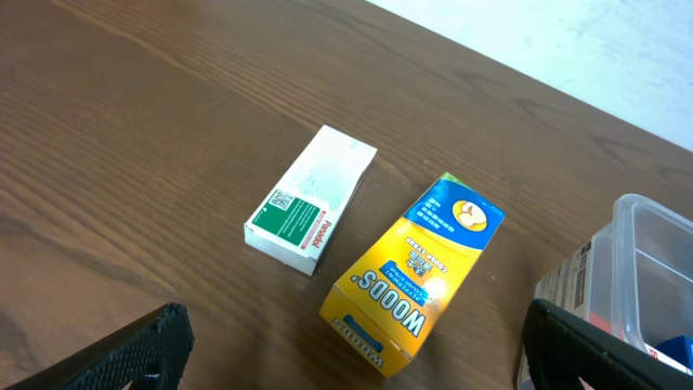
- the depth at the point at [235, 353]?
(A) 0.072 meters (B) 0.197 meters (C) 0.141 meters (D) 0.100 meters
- B
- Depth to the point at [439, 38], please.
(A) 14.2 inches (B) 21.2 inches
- B
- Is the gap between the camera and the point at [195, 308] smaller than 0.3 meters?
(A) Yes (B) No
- A
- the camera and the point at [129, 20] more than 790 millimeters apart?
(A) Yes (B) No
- B
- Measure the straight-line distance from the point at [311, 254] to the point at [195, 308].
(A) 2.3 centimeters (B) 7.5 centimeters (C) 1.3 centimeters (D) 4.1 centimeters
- B
